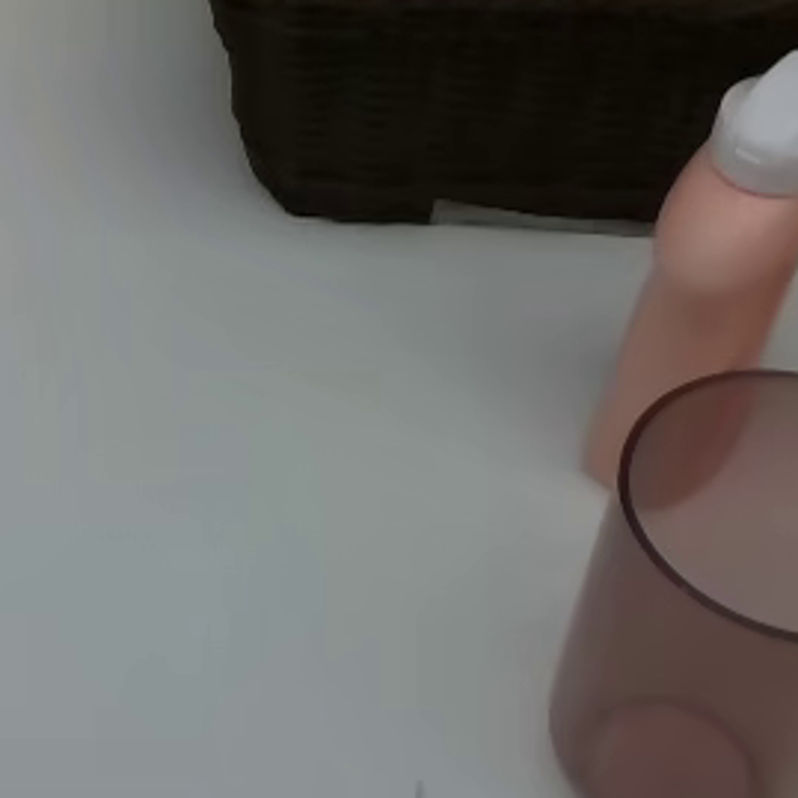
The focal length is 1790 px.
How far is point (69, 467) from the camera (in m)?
0.470
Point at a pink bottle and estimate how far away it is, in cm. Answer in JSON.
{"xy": [725, 253], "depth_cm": 40.7}
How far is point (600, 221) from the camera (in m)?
0.529
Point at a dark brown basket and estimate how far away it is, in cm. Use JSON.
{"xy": [576, 137], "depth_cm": 49.2}
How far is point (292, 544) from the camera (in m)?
0.459
